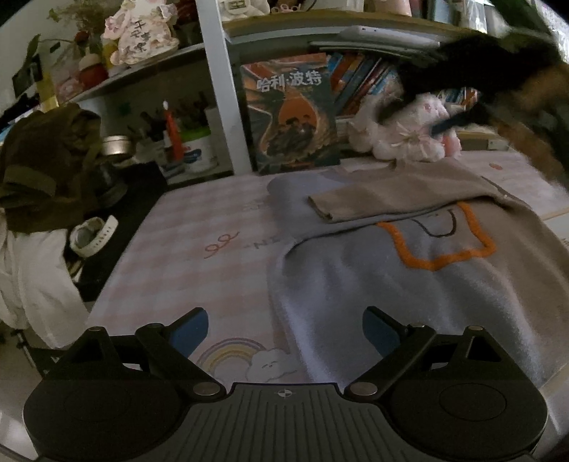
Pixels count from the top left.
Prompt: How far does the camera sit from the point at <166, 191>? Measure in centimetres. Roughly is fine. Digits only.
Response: 58

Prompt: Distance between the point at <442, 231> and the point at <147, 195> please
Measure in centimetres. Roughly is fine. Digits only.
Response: 53

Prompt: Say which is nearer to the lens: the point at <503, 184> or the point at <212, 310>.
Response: point at <212, 310>

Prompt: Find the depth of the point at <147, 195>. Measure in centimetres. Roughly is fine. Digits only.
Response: 50

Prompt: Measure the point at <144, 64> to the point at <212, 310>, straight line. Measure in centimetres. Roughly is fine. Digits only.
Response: 53

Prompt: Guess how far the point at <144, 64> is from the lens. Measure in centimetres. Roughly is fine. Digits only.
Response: 43

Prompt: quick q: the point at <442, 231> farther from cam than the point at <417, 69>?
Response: Yes

